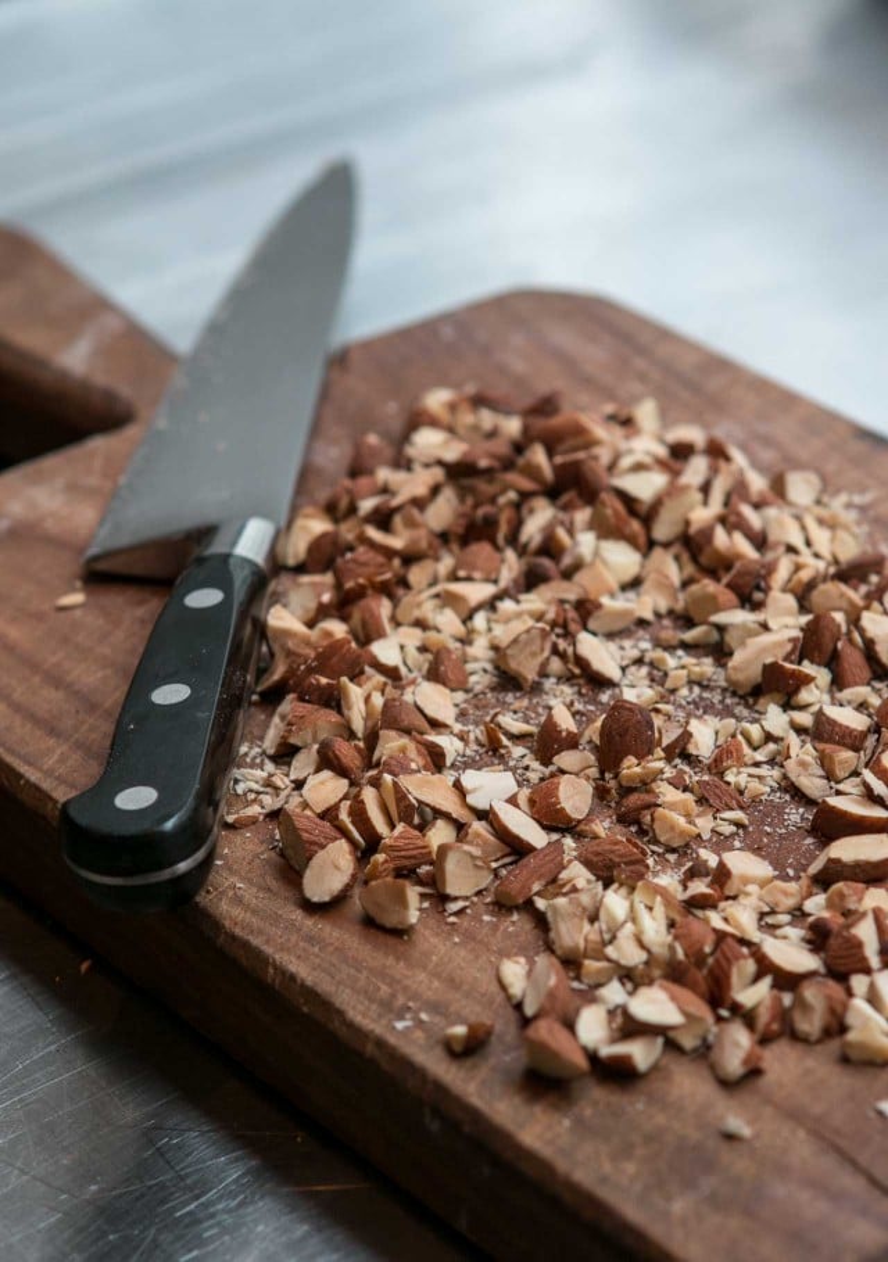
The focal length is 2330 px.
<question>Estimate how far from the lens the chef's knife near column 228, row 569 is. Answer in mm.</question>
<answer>530mm</answer>
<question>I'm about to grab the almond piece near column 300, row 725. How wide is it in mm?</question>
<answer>11mm</answer>
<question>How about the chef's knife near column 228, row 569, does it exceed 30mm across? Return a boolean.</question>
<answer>True</answer>
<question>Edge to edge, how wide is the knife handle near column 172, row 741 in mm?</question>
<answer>24mm</answer>
